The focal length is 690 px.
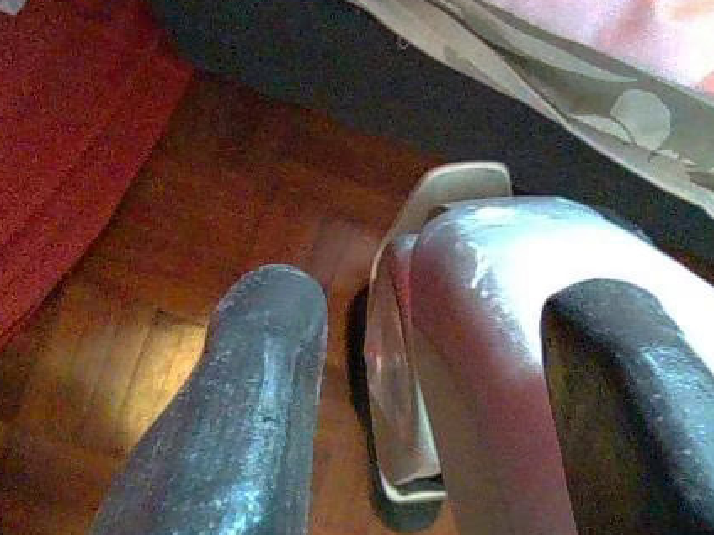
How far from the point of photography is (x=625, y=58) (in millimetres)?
223

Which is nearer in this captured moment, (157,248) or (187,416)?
(187,416)

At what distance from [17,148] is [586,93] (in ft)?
1.07

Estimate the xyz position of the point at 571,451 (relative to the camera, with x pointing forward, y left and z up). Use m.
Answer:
(0.090, -0.029, -0.025)

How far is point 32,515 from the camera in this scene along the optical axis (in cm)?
58.6

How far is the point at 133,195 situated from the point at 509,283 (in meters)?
0.48

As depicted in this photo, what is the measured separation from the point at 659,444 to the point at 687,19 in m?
0.18

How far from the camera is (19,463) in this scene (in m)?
0.59

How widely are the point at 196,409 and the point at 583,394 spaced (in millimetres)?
47

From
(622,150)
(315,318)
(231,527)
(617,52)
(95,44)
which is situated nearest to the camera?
(231,527)

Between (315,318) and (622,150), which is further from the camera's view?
(622,150)

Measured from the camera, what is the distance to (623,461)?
0.07m

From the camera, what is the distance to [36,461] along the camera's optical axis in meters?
0.59

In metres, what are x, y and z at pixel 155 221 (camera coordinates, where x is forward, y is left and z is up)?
(0.591, 0.173, 0.040)

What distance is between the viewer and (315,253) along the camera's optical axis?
59.7cm

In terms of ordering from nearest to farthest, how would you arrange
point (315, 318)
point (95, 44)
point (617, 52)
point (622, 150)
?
1. point (315, 318)
2. point (617, 52)
3. point (622, 150)
4. point (95, 44)

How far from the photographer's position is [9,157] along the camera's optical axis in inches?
16.10

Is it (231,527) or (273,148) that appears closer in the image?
(231,527)

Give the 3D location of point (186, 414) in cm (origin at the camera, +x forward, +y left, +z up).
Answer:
(6.4, 1.6, -1.4)

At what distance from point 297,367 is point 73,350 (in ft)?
1.88

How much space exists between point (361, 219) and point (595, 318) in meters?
0.52

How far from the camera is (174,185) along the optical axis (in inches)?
23.25

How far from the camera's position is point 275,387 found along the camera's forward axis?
6.8cm
